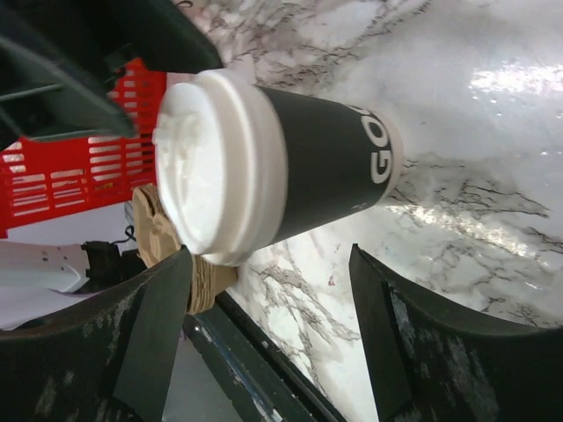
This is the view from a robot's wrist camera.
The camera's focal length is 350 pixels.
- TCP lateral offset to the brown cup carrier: Left 139 millimeters.
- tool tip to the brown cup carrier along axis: 155 millimeters.
